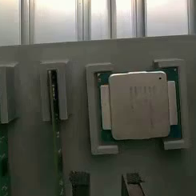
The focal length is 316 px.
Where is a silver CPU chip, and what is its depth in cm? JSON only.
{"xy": [135, 105], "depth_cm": 20.1}
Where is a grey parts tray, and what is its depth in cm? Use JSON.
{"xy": [194, 173], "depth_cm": 21.5}
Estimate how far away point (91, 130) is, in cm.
20.3
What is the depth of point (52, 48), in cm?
21.6
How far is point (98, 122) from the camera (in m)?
0.204
